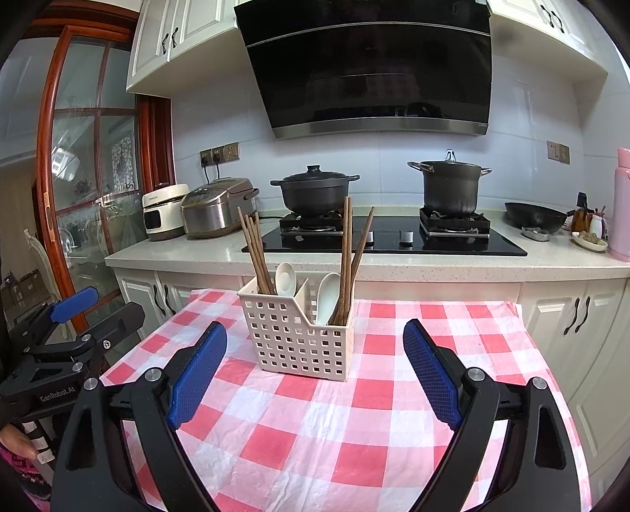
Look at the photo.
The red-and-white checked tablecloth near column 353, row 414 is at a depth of 0.274 m.
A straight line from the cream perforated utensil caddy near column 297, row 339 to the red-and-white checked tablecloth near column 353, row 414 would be 0.131 m long.
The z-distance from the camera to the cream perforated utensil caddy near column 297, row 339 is 0.323 m.
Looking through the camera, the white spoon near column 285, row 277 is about 0.373 m away.
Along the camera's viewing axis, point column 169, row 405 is 0.063 m out.
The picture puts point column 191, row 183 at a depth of 1.274 m.
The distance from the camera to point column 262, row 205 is 1.202 m.
